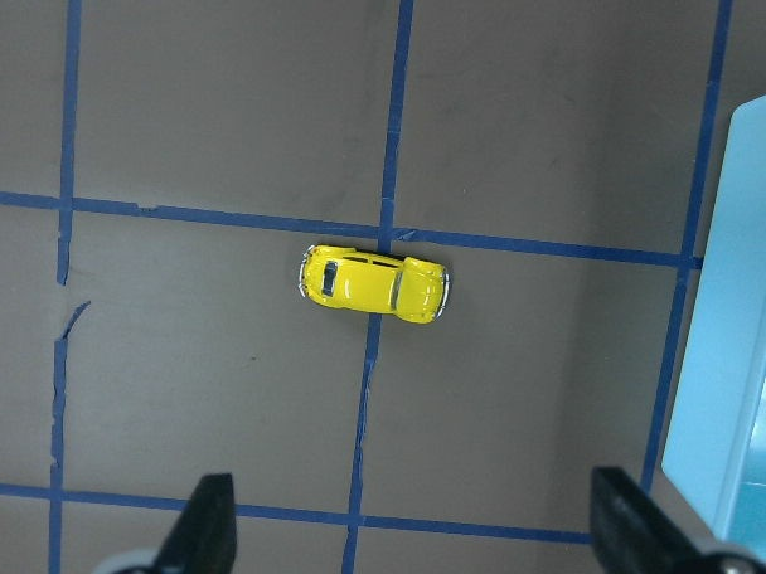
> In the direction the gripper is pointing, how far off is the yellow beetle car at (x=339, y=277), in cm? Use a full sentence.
Ignoring sideways offset, the yellow beetle car at (x=339, y=277) is ahead of the fingertips along the tool axis by 27.4cm.
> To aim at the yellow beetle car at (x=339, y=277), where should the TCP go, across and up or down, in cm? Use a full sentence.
For a straight-on approach to the yellow beetle car at (x=339, y=277), shift the end effector 3.2cm left and 2.4cm up.
